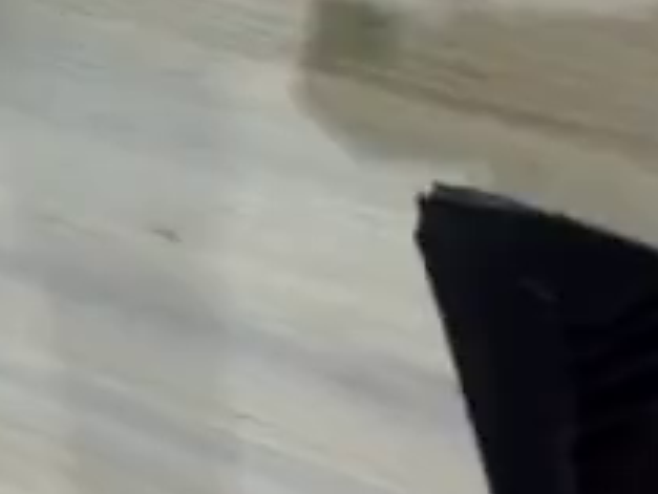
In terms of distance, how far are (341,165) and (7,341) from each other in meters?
0.16

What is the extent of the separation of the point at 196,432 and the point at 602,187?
18.0 cm

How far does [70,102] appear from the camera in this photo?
16.67 inches

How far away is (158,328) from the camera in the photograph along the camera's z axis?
44.5cm

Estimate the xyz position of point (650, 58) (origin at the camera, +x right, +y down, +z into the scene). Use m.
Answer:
(0.097, -0.059, 0.371)

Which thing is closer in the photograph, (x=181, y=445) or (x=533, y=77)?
(x=533, y=77)

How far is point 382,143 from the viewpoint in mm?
400

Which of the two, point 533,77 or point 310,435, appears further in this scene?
point 310,435

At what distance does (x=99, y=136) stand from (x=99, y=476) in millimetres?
145

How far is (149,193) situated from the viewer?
42.7 cm

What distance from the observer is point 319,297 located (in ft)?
1.39

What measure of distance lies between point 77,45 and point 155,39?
3.2cm

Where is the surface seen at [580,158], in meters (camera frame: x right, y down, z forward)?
(0.079, -0.029, 0.385)

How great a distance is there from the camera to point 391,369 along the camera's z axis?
426mm

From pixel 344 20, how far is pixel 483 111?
5.5 centimetres

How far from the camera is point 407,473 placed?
0.44 m

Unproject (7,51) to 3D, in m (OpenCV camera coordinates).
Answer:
(-0.122, -0.074, 0.423)

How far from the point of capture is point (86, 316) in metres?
0.45

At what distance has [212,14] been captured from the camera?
1.309 feet

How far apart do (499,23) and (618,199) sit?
6.8 cm
